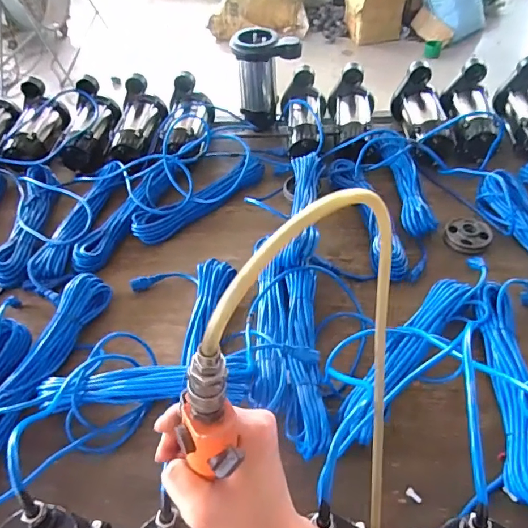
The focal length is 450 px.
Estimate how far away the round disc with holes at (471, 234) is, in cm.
91.7
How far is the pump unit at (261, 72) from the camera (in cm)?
117.5
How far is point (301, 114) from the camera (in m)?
1.077
